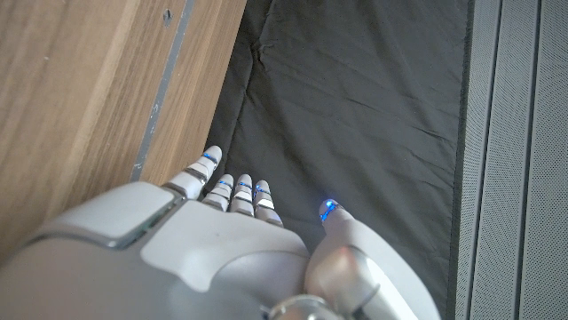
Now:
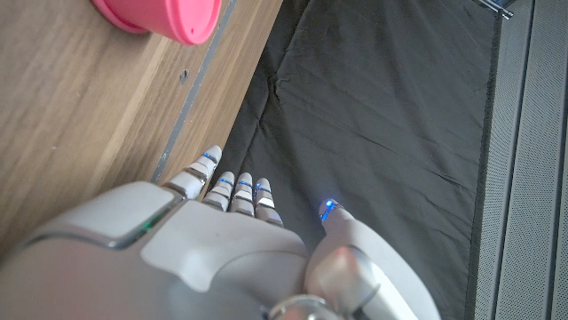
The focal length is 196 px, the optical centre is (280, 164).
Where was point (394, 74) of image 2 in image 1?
[376, 34]
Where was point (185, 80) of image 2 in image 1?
[168, 22]
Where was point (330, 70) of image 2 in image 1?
[313, 33]
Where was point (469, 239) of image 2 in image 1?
[452, 187]
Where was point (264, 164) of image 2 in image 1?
[255, 135]
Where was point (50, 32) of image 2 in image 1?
out of view
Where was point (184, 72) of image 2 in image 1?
[167, 12]
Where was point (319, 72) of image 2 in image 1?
[303, 36]
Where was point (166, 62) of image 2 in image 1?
out of view
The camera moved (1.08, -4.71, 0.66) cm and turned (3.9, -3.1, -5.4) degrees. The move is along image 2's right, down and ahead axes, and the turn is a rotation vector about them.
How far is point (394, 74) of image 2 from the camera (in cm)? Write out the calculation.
Match in image 1: (376, 34)
Lens distortion: small, but non-square pixels can throw off triangulation
Depth ≈ 67.4 cm
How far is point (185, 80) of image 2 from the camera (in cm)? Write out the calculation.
Match in image 1: (168, 22)
Lens distortion: small, but non-square pixels can throw off triangulation
Depth ≈ 21.1 cm
